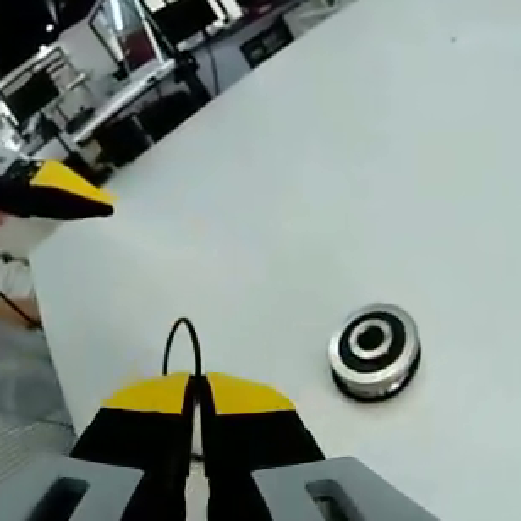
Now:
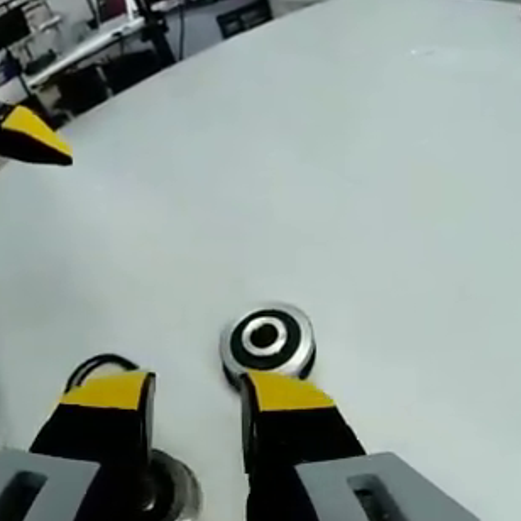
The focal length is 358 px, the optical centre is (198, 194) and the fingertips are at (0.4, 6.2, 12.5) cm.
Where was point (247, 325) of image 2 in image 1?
[353, 330]
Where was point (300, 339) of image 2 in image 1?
[405, 338]
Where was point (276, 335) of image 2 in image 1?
[382, 337]
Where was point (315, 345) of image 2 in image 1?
[419, 343]
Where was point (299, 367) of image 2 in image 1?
[403, 367]
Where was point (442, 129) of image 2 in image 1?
[484, 110]
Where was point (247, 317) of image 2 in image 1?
[352, 322]
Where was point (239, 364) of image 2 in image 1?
[348, 368]
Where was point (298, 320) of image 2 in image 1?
[401, 319]
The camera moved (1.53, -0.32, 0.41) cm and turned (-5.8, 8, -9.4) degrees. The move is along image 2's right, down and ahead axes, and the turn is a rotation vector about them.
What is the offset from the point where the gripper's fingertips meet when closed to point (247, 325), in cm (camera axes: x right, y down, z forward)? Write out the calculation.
Same point in image 1: (353, 330)
Lens distortion: too large to triangulate
Depth by eye ≈ 15.1 cm
Right of the camera ≈ 2.2 cm
Down from the camera ≈ 5.9 cm
Offset = (right, down, depth) - fingertips = (2.2, 5.9, 15.1) - (0.4, 6.2, 12.5) = (1.8, -0.3, 2.6) cm
Between the fingers? no
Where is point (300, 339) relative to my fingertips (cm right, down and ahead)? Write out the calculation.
Same point in image 1: (405, 338)
Lens distortion: too large to triangulate
Depth by eye ≈ 13.8 cm
Right of the camera ≈ 4.3 cm
Down from the camera ≈ 6.1 cm
Offset = (right, down, depth) - fingertips = (4.3, 6.1, 13.8) - (0.4, 6.2, 12.5) = (3.9, -0.1, 1.3) cm
Between the fingers? maybe
